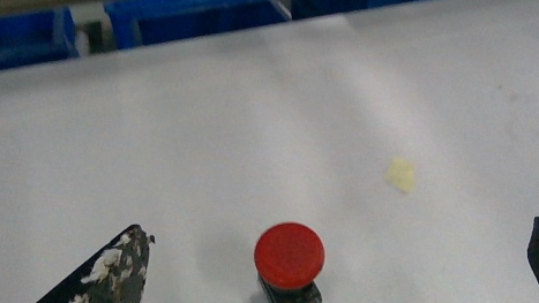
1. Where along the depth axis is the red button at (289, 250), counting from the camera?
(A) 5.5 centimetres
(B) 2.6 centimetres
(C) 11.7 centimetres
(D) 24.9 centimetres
(D) 24.9 centimetres
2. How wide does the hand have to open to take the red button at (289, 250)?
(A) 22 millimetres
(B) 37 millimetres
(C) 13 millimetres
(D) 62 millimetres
(B) 37 millimetres
